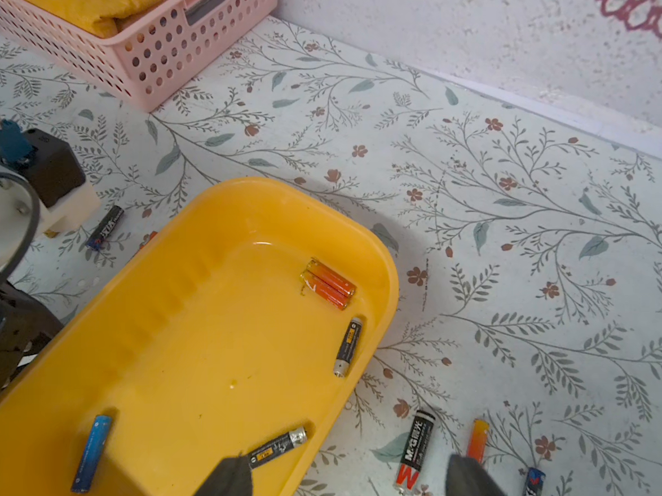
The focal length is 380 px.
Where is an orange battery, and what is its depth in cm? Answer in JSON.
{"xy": [316, 266], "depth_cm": 30.9}
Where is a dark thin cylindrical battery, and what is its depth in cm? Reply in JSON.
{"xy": [293, 438], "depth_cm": 25.5}
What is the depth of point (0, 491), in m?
0.204
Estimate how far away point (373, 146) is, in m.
0.391
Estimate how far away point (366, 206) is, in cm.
35.4
